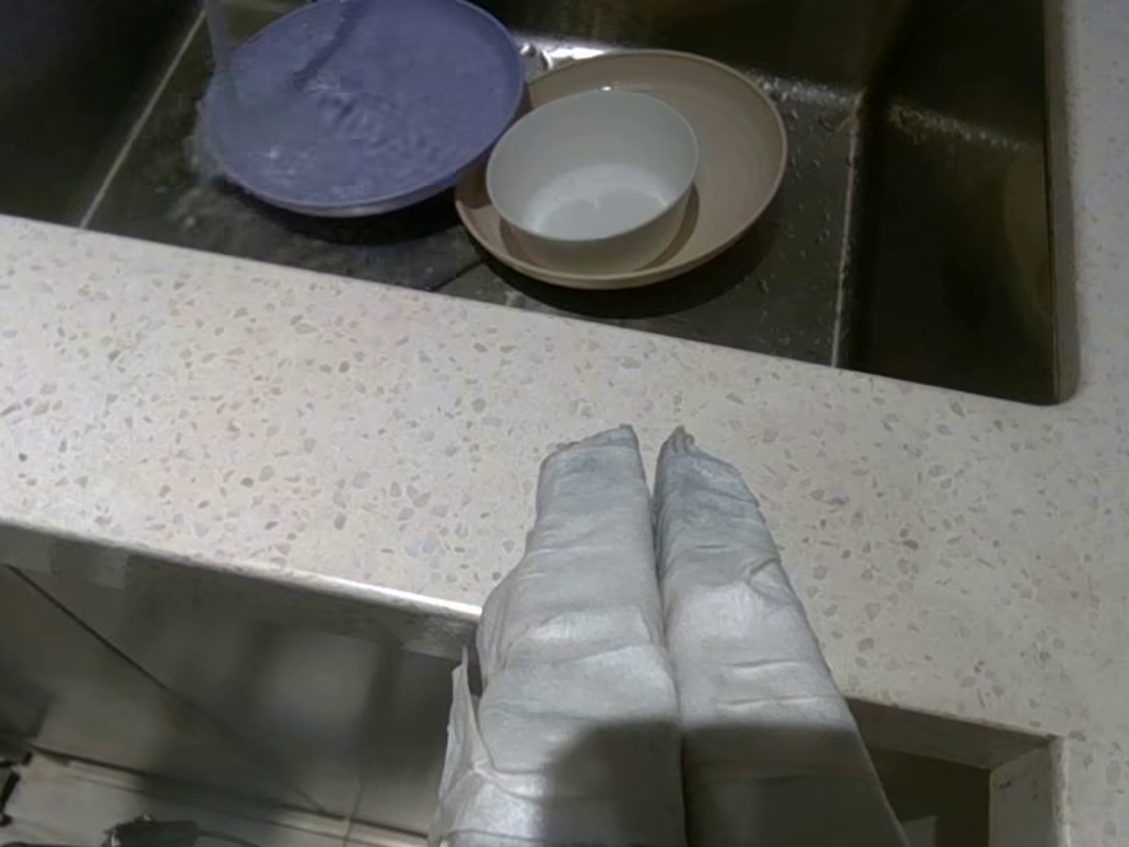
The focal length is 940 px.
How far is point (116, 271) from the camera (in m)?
0.274
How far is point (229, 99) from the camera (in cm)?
57.8
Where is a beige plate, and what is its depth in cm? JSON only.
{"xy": [725, 106], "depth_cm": 56.6}
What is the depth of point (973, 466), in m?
0.251
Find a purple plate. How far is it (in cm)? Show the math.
Pixel: (365, 96)
Edges: (201, 107), (517, 107)
Span in the image = 517 - 201 = 316 px
Actual span ≈ 19.5 cm
Distance = focal length * actual span / span in the image = 940 * 19.5 / 316 = 58.0 cm
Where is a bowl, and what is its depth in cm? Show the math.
Pixel: (589, 171)
Edges: (487, 180), (694, 180)
Span in the image = 694 - 487 = 207 px
Actual span ≈ 12.2 cm
Distance = focal length * actual span / span in the image = 940 * 12.2 / 207 = 55.4 cm
